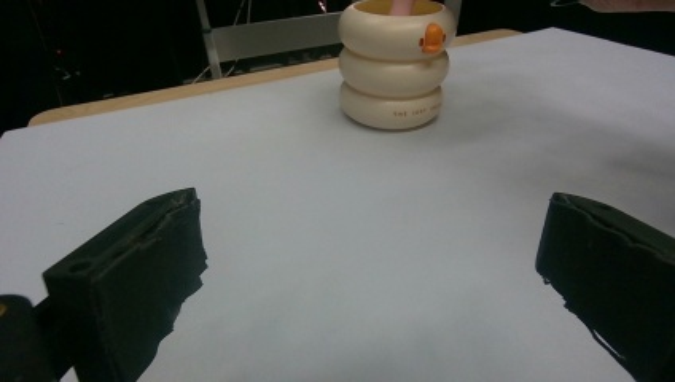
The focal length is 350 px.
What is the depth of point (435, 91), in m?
0.32
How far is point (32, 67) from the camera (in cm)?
108.9
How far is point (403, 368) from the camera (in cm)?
15.8
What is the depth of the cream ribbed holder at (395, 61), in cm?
30.8
